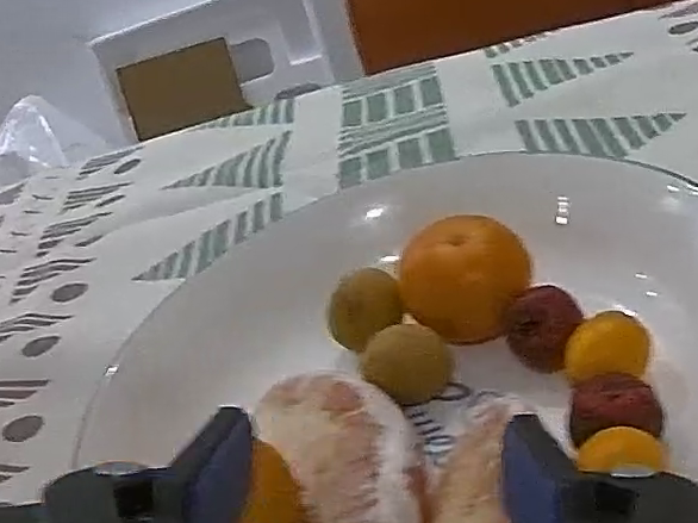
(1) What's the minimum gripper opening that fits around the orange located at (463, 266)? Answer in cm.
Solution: 3.8cm
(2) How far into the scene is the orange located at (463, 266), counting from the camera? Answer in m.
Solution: 0.274m
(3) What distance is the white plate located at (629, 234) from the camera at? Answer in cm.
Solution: 27.9cm
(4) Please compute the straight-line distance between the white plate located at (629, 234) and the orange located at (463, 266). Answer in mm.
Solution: 55mm
